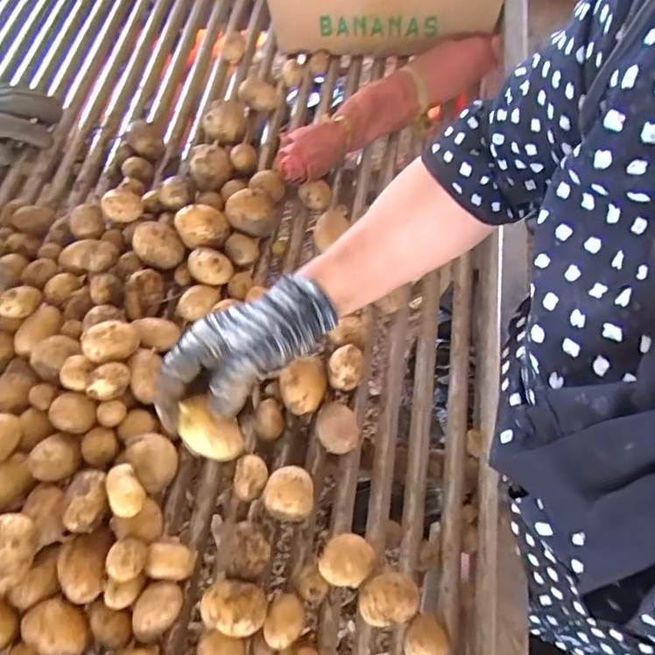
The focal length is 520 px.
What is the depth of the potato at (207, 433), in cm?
38.8
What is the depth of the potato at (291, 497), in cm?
45.0
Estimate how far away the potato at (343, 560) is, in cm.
42.1
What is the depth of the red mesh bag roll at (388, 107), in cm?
59.9
